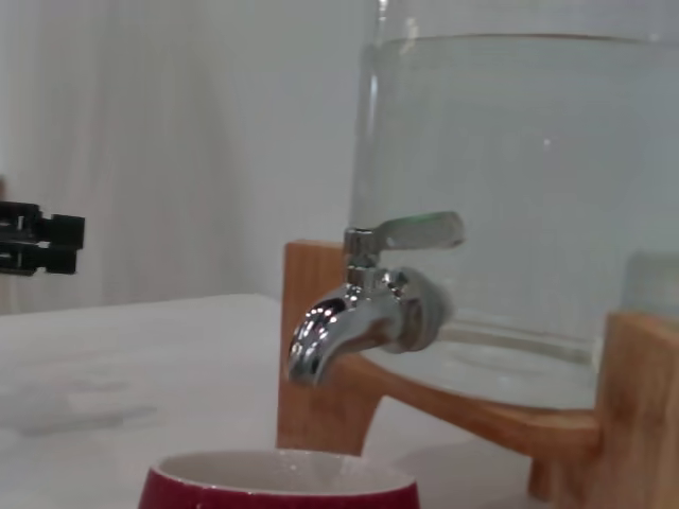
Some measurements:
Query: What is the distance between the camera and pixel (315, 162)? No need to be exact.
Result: ~71 centimeters
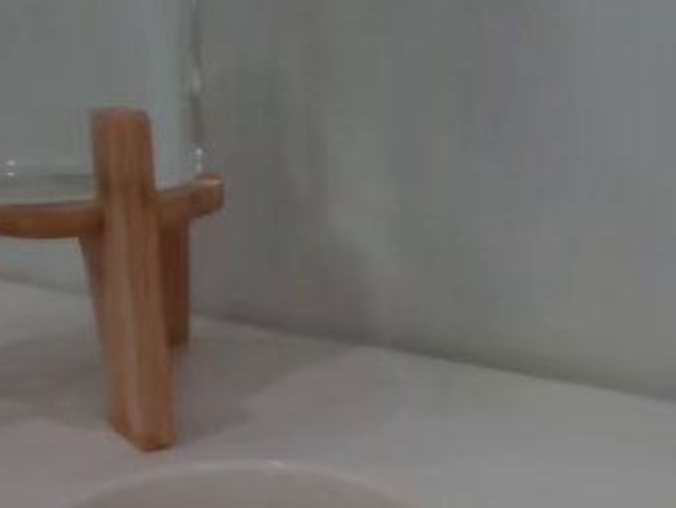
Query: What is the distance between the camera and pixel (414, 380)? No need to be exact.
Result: ~61 centimeters
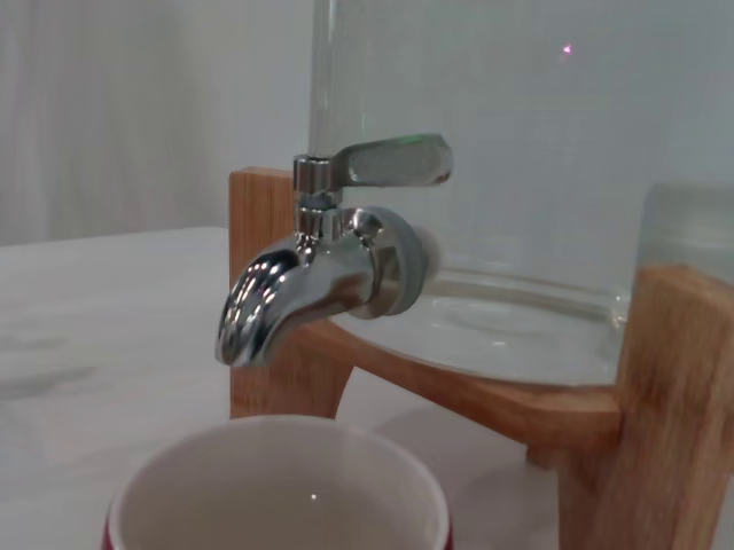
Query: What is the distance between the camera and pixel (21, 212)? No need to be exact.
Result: ~129 centimeters
